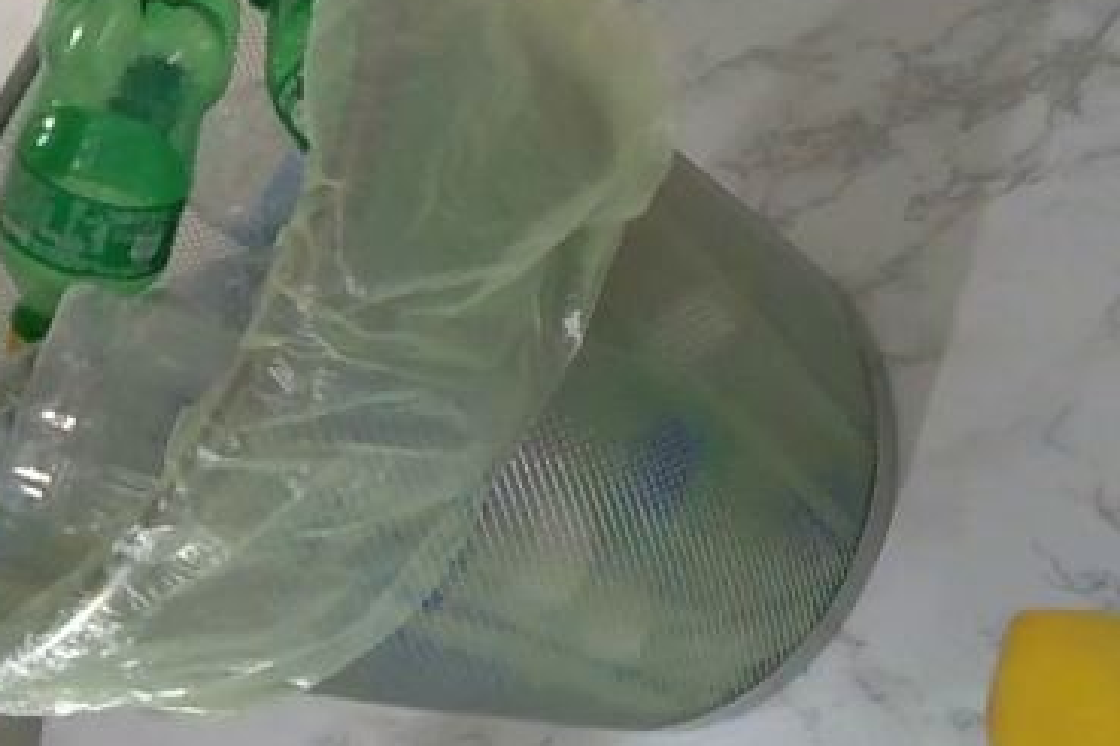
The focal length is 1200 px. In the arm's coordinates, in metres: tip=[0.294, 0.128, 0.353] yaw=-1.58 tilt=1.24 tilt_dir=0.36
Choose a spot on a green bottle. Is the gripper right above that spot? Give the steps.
Green bottle: at (135, 43)
Where the gripper would land: below the picture
Error right in the picture ≈ -0.183 m
Error up in the picture ≈ 0.229 m
Picture right, in the arm's axes = (cos(yaw), sin(yaw)) = (cos(-1.58), sin(-1.58)) = (-0.009, -1.000)
Picture up, in the arm's axes = (-sin(yaw), cos(yaw)) = (1.000, -0.009)
Move = error right × picture right + error up × picture up = -0.183 × (-0.009, -1.000) + 0.229 × (1.000, -0.009) = (0.231, 0.181) m
Target = tip + move = (0.294, 0.128) + (0.231, 0.181) = (0.525, 0.309) m
Distance to move = √(0.231² + 0.181²) = 0.293 m
Lined up (within 0.02 m)? 0.293 ≥ 0.02, so no
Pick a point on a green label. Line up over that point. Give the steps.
Green label: at (62, 228)
Where the gripper would land: below the picture
Error right in the picture ≈ -0.164 m
Error up in the picture ≈ 0.142 m
Picture right, in the arm's axes = (cos(yaw), sin(yaw)) = (cos(-1.58), sin(-1.58)) = (-0.009, -1.000)
Picture up, in the arm's axes = (-sin(yaw), cos(yaw)) = (1.000, -0.009)
Move = error right × picture right + error up × picture up = -0.164 × (-0.009, -1.000) + 0.142 × (1.000, -0.009) = (0.143, 0.163) m
Target = tip + move = (0.294, 0.128) + (0.143, 0.163) = (0.437, 0.291) m
Distance to move = √(0.143² + 0.163²) = 0.217 m
Lined up already (within 0.02 m)? 0.217 ≥ 0.02, so no
